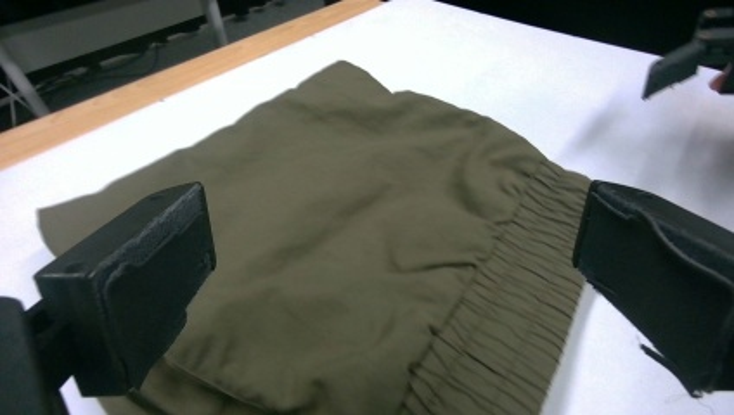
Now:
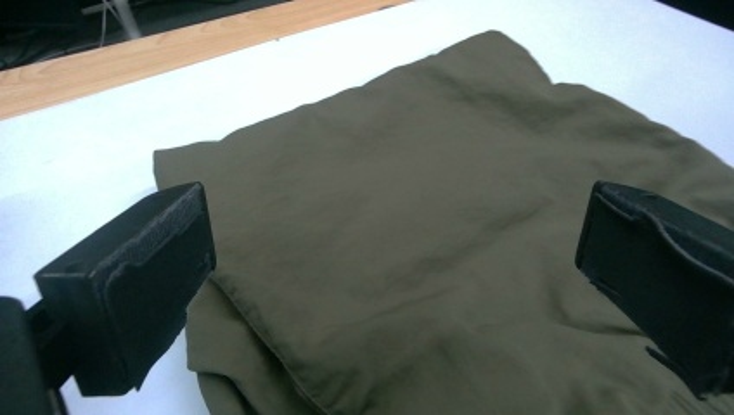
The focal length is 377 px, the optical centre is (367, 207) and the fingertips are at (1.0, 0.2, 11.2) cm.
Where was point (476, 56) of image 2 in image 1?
[325, 83]
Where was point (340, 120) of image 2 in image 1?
[211, 155]
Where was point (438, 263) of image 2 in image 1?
[296, 250]
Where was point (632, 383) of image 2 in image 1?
[435, 300]
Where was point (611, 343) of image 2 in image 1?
[425, 277]
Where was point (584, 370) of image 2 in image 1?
[402, 301]
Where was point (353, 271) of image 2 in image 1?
[221, 269]
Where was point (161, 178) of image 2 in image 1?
[45, 230]
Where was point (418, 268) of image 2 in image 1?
[277, 257]
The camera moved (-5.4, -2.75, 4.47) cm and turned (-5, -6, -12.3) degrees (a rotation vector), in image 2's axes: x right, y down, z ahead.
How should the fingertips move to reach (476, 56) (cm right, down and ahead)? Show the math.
In image 1: (325, 83)
Lens distortion: small
With the camera's turn undone = (325, 83) rotated by (5, 6, 12.3) degrees = (395, 44)
Shift in x = 395 - 476 = -81 px
Pixels from centre = 395 - 367 = 28 px
Depth = (focal length * move right - pixels from centre * move ahead) / shift = (377 * (-5.4) - 28 * 4.47) / (-81) = (-2035.8 - 125.16) / (-81) = -2160.96 / (-81) = 26.7 cm
Right of the camera = (x - centre x) * depth / focal length = (476 - 367) * 26.7 / 377 = 7.7 cm
Down from the camera = (y - centre y) * depth / focal length = (56 - 207) * 26.7 / 377 = -10.7 cm
Offset = (right, down, depth) - fingertips = (7.7, -10.7, 26.7) - (1.0, 0.2, 11.2) = (6.7, -10.9, 15.5) cm
Is that point where the fingertips would close? no
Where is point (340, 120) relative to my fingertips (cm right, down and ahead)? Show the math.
In image 1: (211, 155)
Lens distortion: small
With the camera's turn undone = (211, 155) rotated by (5, 6, 12.3) degrees = (270, 96)
Shift in x = 270 - 340 = -70 px
Pixels from centre = 270 - 367 = -97 px
Depth = (focal length * move right - pixels from centre * move ahead) / shift = (377 * (-5.4) - (-97) * 4.47) / (-70) = (-2035.8 - (-433.59)) / (-70) = -1602.21 / (-70) = 22.9 cm
Right of the camera = (x - centre x) * depth / focal length = (340 - 367) * 22.9 / 377 = -1.6 cm
Down from the camera = (y - centre y) * depth / focal length = (120 - 207) * 22.9 / 377 = -5.3 cm
Offset = (right, down, depth) - fingertips = (-1.6, -5.3, 22.9) - (1.0, 0.2, 11.2) = (-2.6, -5.5, 11.7) cm
Is that point where the fingertips would close? no
